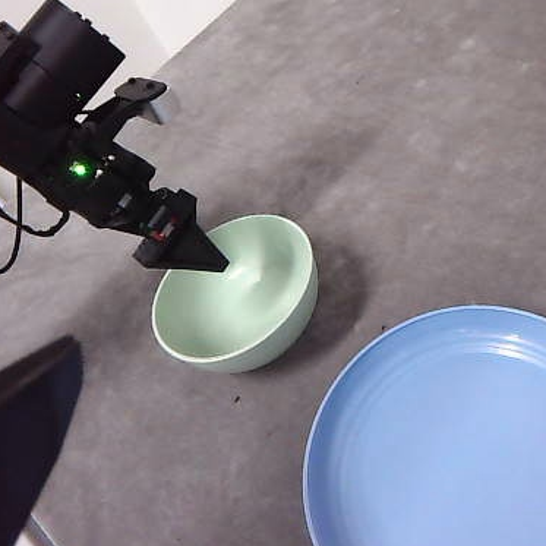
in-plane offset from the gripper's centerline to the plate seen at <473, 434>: 9.1cm to the right / 21.0cm down
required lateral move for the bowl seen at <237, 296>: left
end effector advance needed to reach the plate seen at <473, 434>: 22.1cm
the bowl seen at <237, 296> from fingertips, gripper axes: 7.2cm to the left / 20.8cm down / 38.5cm forward
